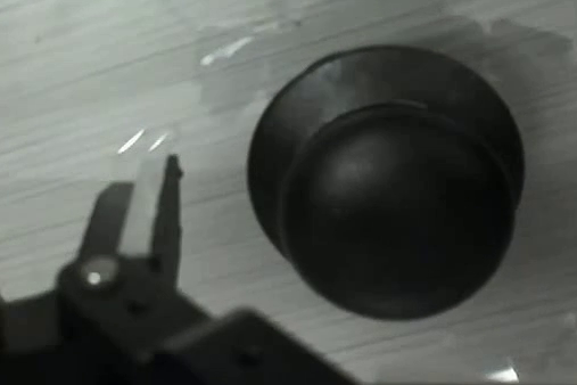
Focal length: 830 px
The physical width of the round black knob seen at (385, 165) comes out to 5.6 cm.
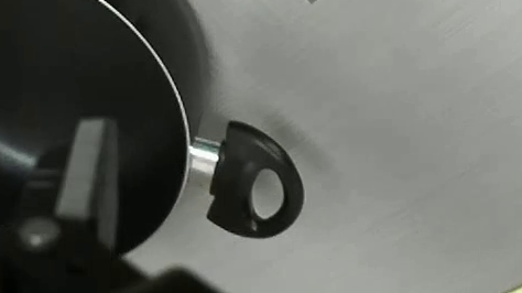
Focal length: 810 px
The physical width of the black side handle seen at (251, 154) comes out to 5.5 cm.
